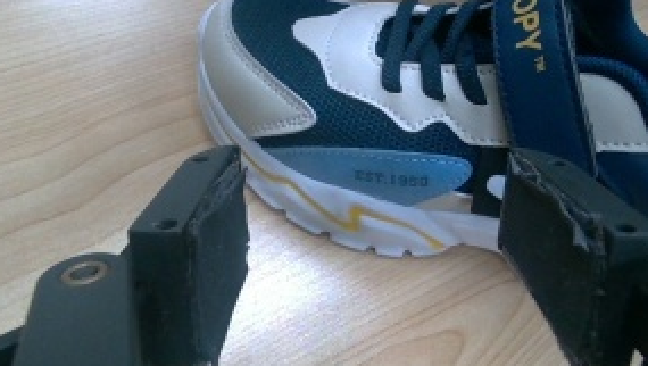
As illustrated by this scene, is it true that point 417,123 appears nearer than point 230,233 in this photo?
No

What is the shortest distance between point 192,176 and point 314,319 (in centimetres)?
9.8

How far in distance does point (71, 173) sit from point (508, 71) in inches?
6.11

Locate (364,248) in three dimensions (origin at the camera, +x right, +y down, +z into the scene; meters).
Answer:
(0.016, 0.025, 0.187)

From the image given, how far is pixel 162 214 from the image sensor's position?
7.7 cm

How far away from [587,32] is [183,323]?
0.171 meters

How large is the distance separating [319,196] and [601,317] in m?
0.114

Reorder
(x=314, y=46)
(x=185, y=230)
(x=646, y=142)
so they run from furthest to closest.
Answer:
1. (x=314, y=46)
2. (x=646, y=142)
3. (x=185, y=230)

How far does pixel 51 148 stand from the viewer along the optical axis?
0.185m

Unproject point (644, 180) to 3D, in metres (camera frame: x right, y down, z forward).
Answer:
(0.103, -0.001, 0.154)

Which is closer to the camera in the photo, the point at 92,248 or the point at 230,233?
the point at 230,233

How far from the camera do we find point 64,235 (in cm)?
16.9

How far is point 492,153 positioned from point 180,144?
0.118 meters

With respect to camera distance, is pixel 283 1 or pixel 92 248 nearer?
pixel 92 248

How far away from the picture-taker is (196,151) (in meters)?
0.198

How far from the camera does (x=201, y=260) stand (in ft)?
0.250

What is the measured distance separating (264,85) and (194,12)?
0.091 metres

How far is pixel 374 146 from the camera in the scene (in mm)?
165

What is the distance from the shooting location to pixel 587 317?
72mm

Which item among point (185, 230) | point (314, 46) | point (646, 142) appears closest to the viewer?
point (185, 230)

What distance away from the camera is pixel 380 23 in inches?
7.29

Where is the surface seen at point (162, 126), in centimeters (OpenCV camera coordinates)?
(-6.4, -2.3, 20.1)

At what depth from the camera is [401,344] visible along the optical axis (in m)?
0.173
